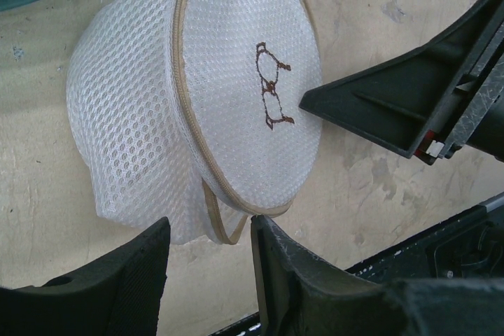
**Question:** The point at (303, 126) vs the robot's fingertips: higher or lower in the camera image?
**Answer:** higher

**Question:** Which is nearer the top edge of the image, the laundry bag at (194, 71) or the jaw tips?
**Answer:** the laundry bag at (194, 71)

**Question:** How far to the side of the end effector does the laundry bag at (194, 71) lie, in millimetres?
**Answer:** left by 9

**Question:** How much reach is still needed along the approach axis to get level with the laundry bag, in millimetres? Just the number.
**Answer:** 46

